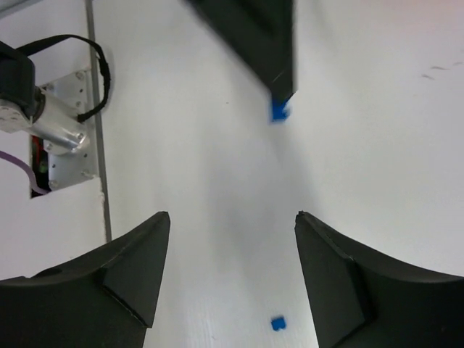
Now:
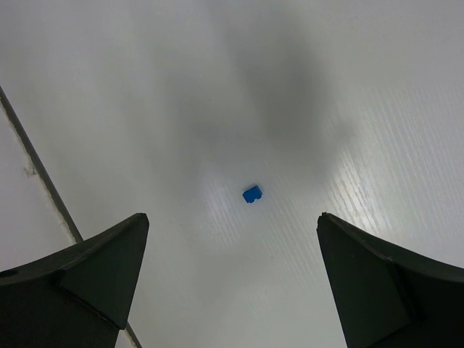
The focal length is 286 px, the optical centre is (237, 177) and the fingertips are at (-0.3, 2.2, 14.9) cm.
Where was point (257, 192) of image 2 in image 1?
[282, 323]
